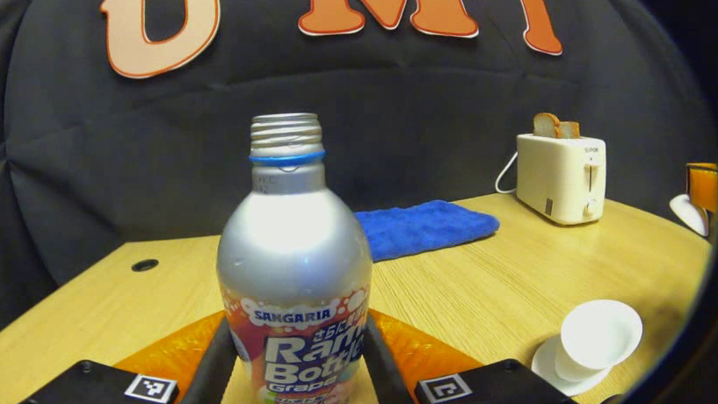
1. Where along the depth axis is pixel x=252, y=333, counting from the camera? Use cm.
8.8 cm.
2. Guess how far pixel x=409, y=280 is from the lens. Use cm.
30.1 cm.
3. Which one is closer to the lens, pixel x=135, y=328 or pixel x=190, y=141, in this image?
Pixel x=135, y=328.
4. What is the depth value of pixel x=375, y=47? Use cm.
41.7 cm.
